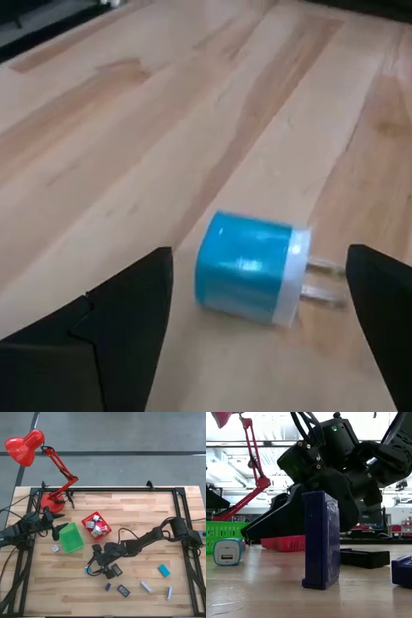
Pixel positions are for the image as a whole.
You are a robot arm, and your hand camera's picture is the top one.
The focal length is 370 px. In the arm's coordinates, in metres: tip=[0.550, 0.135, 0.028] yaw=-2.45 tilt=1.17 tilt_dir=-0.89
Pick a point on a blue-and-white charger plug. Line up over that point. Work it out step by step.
Blue-and-white charger plug: at (253, 280)
Spot straight below the gripper: (269, 287)
Gap right in the image: about -0.005 m
Gap up in the image: about 0.002 m
Image right, in the arm's axes = (cos(yaw), sin(yaw)) = (cos(-2.45), sin(-2.45)) = (-0.770, -0.638)
Image up, in the arm's axes = (-sin(yaw), cos(yaw)) = (0.638, -0.770)
Move = gap right * image right + gap up * image up = -0.005 * (-0.770, -0.638) + 0.002 * (0.638, -0.770) = (0.005, 0.002) m
Goal = tip + move = (0.550, 0.135) + (0.005, 0.002) = (0.555, 0.137) m
Distance to move = sqrt(0.005^2 + 0.002^2) = 0.005 m
Lined up already (within 0.02 m)? 0.005 < 0.02, so yes
